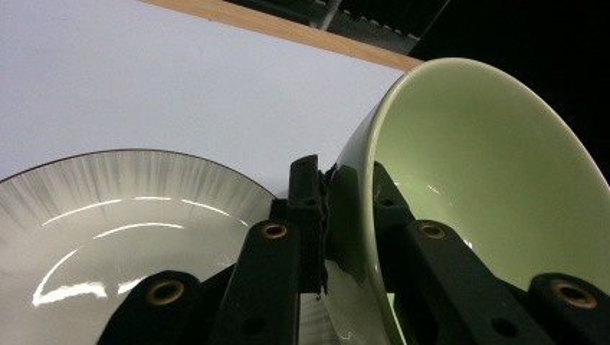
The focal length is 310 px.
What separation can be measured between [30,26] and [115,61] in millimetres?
60

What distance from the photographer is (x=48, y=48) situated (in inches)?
9.09

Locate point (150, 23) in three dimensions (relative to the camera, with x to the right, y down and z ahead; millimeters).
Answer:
(-150, -144, 299)

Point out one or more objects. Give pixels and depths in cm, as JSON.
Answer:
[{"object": "plate", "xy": [123, 216], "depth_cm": 17.4}, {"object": "bowl", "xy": [475, 187], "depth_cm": 18.0}]

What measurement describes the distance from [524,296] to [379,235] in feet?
0.10

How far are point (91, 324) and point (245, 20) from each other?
1.272 feet

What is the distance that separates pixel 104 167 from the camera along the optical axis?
0.549 feet

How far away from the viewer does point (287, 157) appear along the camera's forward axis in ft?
0.89

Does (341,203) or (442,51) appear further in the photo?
(442,51)

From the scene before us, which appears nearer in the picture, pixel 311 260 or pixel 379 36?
pixel 311 260

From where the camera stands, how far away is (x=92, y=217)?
16.5 centimetres

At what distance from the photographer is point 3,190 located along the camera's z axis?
0.451 ft

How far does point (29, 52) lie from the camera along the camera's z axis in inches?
8.71

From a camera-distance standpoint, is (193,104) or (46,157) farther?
(193,104)

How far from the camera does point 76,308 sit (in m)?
0.14

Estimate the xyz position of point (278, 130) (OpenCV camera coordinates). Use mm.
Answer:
(-25, -39, 287)

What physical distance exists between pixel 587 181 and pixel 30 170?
265 mm

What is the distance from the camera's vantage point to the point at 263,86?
1.038 ft
